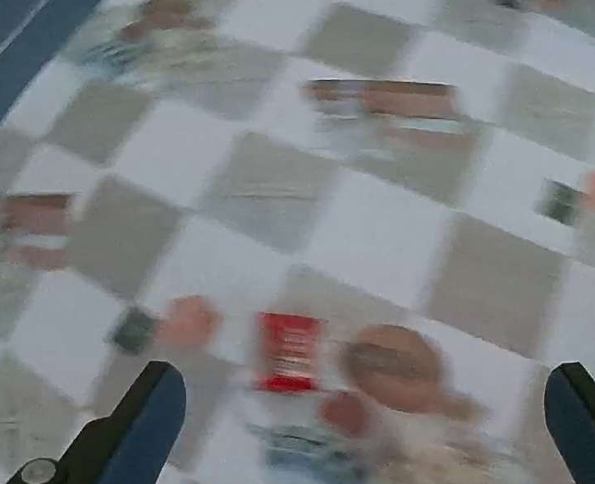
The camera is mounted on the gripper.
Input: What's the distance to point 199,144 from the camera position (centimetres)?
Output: 29.6 cm.
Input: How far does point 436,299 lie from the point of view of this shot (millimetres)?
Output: 245 mm.
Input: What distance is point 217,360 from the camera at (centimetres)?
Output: 24.5 cm.
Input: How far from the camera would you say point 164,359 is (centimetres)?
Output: 24.8 cm.
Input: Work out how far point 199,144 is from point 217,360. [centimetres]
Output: 12.9 cm.
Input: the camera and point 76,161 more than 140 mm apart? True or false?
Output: True.
